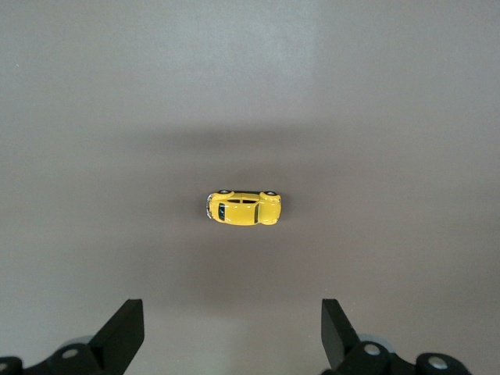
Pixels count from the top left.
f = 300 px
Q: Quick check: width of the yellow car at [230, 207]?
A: roughly 0.048 metres
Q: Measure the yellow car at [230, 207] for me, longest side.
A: roughly 0.108 metres
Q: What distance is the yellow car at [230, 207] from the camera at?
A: roughly 0.421 metres
